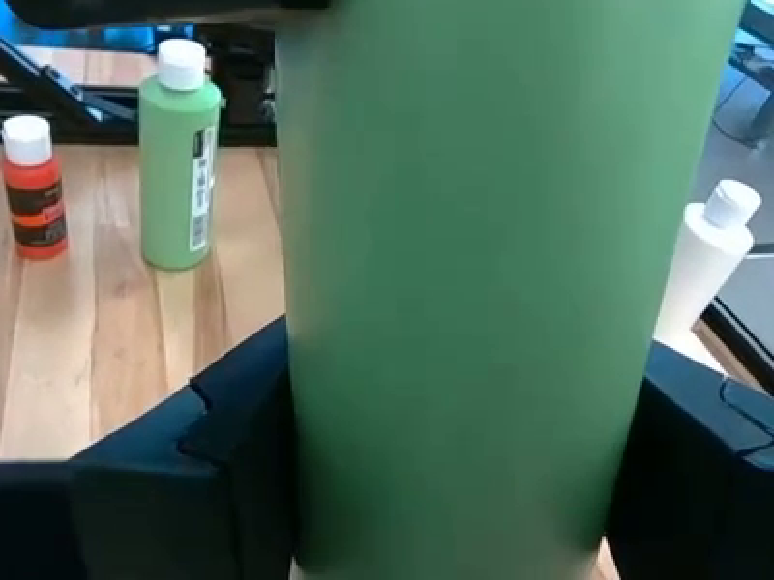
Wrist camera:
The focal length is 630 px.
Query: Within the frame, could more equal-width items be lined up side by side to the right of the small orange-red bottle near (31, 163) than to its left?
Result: yes
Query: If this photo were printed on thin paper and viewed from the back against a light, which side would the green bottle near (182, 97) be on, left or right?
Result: right
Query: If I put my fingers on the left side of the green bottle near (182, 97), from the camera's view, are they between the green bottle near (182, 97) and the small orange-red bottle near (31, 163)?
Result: yes
